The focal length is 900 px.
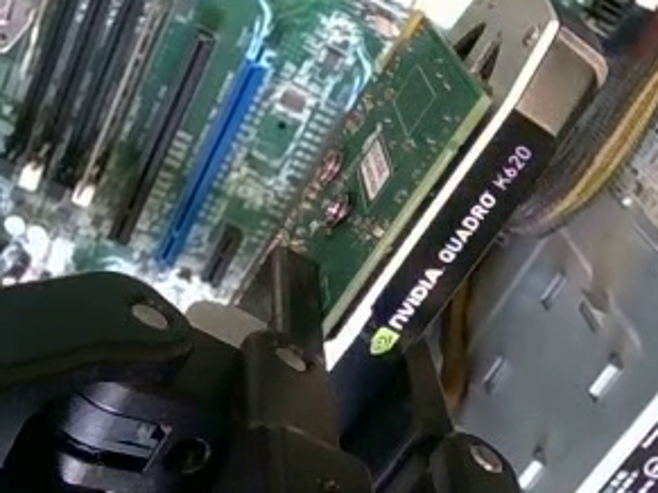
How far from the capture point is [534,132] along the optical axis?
126 mm

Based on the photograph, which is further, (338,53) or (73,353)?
(338,53)

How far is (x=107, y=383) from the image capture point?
0.10 m

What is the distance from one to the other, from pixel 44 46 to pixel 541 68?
0.836ft

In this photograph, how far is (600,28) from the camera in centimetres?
33.6

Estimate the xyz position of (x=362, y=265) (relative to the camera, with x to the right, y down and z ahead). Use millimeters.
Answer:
(5, 3, 131)

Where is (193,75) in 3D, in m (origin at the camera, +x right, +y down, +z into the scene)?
(-0.051, -0.063, 0.343)

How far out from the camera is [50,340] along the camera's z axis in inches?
3.75

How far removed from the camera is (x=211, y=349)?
123 mm

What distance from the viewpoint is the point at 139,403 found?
0.343 ft

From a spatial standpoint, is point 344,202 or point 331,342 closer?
point 331,342

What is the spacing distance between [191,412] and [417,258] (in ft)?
0.13

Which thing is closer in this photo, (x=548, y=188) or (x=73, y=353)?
(x=73, y=353)

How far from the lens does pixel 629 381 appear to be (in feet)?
0.83

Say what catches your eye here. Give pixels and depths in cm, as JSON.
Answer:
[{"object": "gpu", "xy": [451, 182], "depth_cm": 12.6}]

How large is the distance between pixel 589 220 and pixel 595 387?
73 millimetres

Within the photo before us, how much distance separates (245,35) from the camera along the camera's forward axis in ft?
1.11

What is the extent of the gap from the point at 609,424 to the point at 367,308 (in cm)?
14.6
